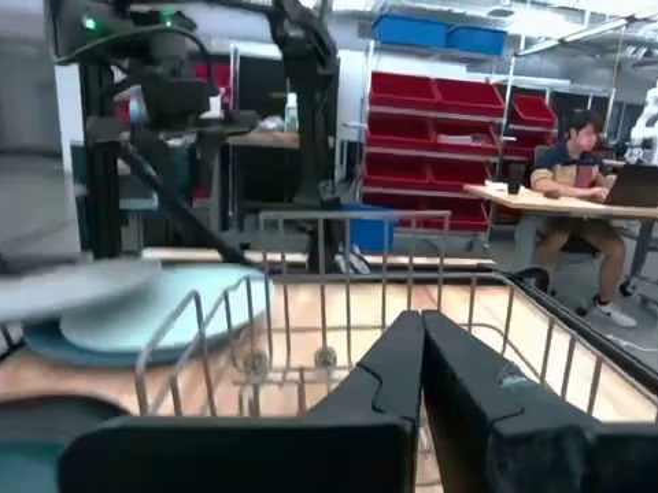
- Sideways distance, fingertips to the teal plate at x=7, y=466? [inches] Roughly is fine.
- Left 10 in.
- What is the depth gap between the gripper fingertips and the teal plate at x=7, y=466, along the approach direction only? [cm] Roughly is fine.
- 12 cm.
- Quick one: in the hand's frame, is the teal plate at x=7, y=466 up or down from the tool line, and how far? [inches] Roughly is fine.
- Down 7 in.
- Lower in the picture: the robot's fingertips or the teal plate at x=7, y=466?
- The teal plate at x=7, y=466.
